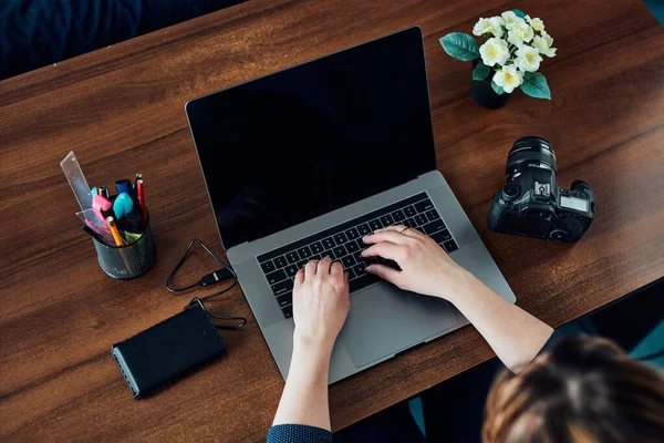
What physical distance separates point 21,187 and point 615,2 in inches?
46.6

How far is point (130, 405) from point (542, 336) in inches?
24.4

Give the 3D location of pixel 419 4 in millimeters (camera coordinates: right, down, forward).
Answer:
(176, -433, 1439)

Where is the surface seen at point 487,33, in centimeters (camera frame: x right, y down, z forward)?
(27, -33, 125)

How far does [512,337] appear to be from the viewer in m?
1.08

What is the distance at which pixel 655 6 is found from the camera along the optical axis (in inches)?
91.7

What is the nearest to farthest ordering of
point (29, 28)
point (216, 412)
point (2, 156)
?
point (216, 412) → point (2, 156) → point (29, 28)

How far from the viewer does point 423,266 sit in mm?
1125

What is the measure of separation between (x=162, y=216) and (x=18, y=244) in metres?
0.23

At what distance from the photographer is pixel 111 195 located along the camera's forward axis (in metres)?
1.16

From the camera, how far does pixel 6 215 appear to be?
120cm

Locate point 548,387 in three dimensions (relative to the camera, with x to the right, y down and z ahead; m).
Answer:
(0.26, 0.20, 0.85)

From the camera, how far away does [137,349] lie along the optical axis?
1068 millimetres

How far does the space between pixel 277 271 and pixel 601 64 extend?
748 mm

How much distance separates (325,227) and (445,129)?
1.01ft

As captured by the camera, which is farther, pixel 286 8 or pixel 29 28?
pixel 29 28

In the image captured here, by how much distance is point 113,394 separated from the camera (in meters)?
1.05

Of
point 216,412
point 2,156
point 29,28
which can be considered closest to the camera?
point 216,412

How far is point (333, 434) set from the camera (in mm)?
1130

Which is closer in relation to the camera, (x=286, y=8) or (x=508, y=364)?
(x=508, y=364)

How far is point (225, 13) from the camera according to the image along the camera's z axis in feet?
4.65

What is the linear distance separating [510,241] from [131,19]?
1133 millimetres
